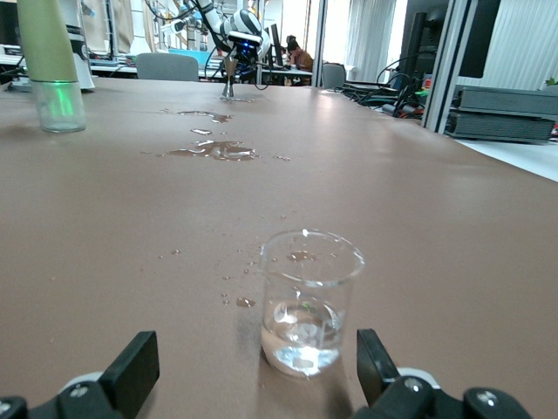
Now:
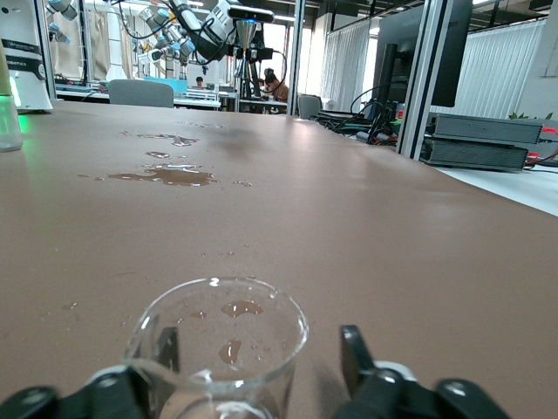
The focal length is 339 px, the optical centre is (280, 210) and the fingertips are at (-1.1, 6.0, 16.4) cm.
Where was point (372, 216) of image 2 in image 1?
[398, 187]
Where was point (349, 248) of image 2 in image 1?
[379, 213]
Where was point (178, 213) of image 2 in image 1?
[233, 184]
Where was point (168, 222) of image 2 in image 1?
[227, 191]
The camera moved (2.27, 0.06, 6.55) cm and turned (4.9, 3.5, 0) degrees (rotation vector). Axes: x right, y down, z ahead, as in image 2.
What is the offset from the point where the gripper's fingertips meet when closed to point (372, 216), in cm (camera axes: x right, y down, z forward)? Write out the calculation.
Match in image 1: (398, 187)
Lens distortion: small
With the camera's turn undone = (398, 187) rotated by (-4.9, -3.5, 0) degrees = (375, 216)
Disparity in x = 375 − 372 = 3 px, too small to triangulate
Estimated depth ≈ 39.6 cm
Right of the camera = (x − centre x) × depth ÷ focal length = (372 − 280) × 39.6 ÷ 339 = 10.7 cm
Down from the camera = (y − centre y) × depth ÷ focal length = (216 − 210) × 39.6 ÷ 339 = 0.7 cm
From the fingertips = (right, down, depth) − fingertips = (10.7, 0.7, 39.6) − (-1.1, 6.0, 16.4) = (11.8, -5.3, 23.2) cm
Would closing now pinch that exact spot? no
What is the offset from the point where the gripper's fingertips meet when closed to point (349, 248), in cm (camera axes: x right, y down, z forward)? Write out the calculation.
Match in image 1: (379, 213)
Lens distortion: small
With the camera's turn undone = (379, 213) rotated by (-4.9, -3.5, 0) degrees = (357, 242)
Disparity in x = 357 − 349 = 8 px, too small to triangulate
Estimated depth ≈ 30.9 cm
Right of the camera = (x − centre x) × depth ÷ focal length = (349 − 280) × 30.9 ÷ 339 = 6.3 cm
Down from the camera = (y − centre y) × depth ÷ focal length = (248 − 210) × 30.9 ÷ 339 = 3.5 cm
From the fingertips = (right, down, depth) − fingertips = (6.3, 3.5, 30.9) − (-1.1, 6.0, 16.4) = (7.4, -2.5, 14.5) cm
Would closing now pinch that exact spot? no
